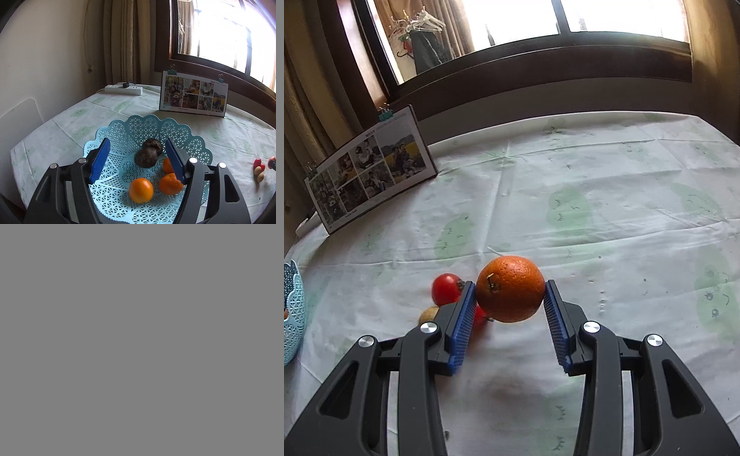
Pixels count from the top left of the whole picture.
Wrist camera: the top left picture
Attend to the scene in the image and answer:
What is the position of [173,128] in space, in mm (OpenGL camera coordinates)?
(81, -33, -225)

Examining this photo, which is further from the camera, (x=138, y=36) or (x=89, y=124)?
(x=138, y=36)

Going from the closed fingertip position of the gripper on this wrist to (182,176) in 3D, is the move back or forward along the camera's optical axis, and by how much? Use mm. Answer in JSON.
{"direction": "back", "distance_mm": 68}

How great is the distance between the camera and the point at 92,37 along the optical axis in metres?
0.601

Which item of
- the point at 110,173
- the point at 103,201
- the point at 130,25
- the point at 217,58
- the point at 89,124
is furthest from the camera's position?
the point at 217,58

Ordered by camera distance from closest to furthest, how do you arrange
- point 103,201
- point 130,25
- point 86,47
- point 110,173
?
point 103,201 → point 110,173 → point 130,25 → point 86,47

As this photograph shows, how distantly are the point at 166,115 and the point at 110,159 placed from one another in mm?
237

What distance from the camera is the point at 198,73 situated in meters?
0.648

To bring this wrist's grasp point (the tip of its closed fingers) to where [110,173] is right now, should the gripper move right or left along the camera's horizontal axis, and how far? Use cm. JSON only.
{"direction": "left", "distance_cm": 4.7}

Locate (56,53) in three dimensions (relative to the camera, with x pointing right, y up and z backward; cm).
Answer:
(-49.6, 36.8, -43.1)

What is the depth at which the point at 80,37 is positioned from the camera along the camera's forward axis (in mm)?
528

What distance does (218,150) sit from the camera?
208 millimetres

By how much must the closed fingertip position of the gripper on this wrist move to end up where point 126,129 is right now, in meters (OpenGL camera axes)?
(-0.023, -0.001, -0.100)

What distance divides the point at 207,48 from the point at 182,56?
0.960 ft

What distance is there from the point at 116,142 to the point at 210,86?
1.242 ft

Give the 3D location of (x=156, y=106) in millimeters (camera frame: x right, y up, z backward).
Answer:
(75, 27, -402)

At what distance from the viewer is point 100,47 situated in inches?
27.40

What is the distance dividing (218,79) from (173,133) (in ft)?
1.020

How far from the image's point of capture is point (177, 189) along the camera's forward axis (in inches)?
4.57

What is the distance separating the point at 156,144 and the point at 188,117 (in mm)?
208

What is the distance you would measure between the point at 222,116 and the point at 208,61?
56.8 cm

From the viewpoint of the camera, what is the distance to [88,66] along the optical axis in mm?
686

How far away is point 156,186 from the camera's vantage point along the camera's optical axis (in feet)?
0.492

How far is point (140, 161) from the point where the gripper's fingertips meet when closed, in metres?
0.066

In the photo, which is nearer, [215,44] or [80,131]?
[80,131]

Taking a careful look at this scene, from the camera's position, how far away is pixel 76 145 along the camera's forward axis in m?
0.222

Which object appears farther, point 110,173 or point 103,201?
point 110,173
